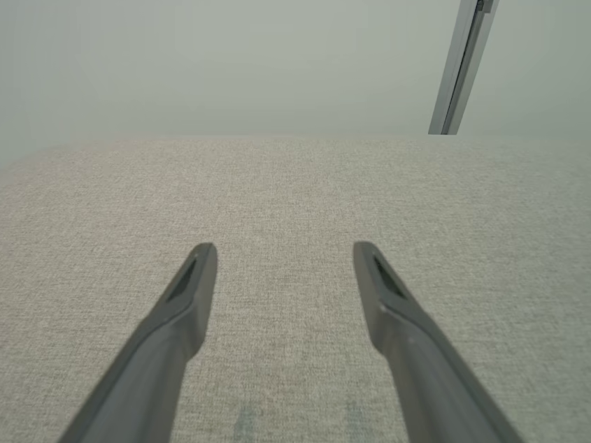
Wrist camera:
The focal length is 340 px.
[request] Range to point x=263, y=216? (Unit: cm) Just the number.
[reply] 26.3
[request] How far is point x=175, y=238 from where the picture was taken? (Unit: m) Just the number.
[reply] 0.245
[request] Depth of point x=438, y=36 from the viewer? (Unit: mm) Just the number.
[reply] 546
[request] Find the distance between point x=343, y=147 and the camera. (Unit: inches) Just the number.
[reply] 14.5
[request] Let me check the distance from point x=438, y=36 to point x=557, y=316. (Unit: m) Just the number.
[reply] 0.508
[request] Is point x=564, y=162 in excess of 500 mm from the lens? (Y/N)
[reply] N
